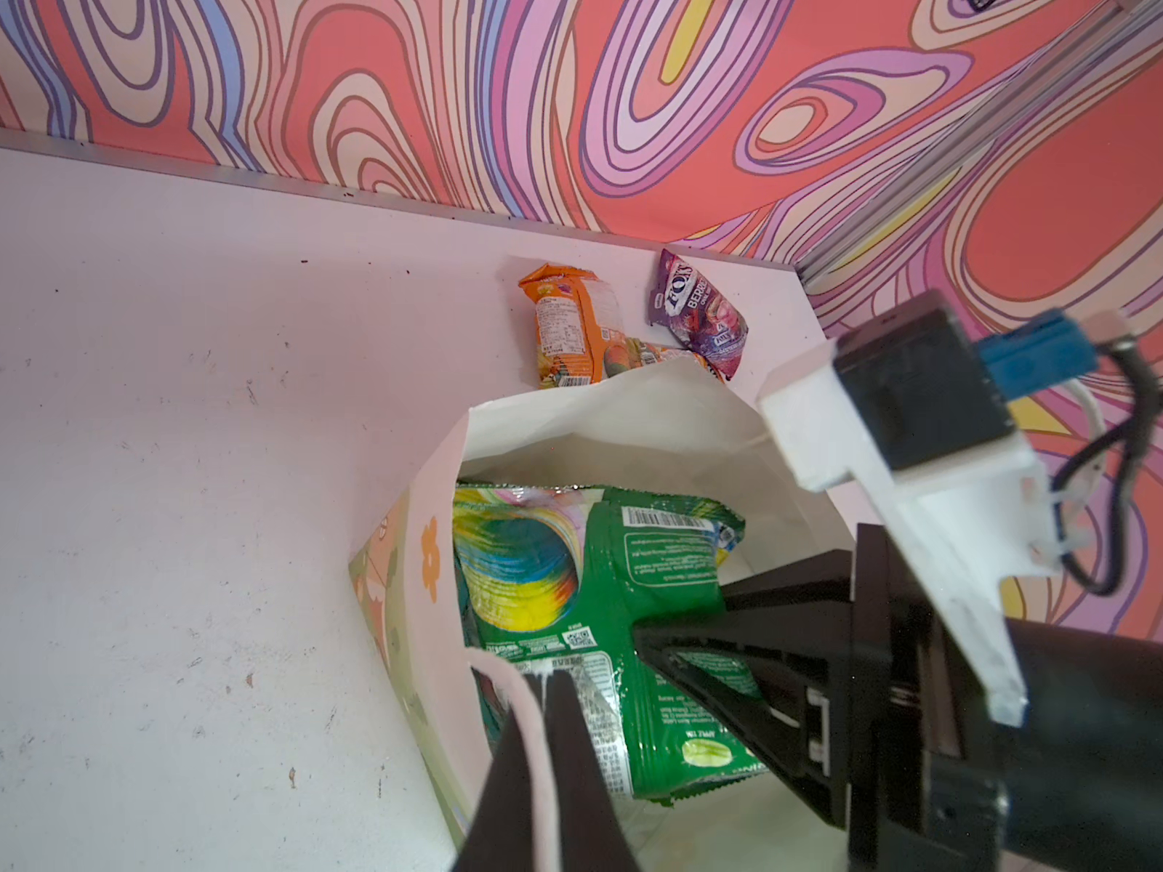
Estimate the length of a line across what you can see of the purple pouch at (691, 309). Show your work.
Physical span ≈ 13.2 cm
Edges: (657, 284), (743, 348)
Span in pixels = √((743 − 657)² + (348 − 284)²) = 107 px
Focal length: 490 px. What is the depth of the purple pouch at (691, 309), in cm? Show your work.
Distance = focal length × physical span / span in pixels = 490 × 13.2 / 107 = 60.4 cm
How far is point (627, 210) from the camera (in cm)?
66.3
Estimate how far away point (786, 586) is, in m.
0.174
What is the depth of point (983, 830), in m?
0.108
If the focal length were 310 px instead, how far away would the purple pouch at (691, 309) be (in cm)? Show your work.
Distance = focal length × physical span / span in pixels = 310 × 13.2 / 107 = 38.2 cm
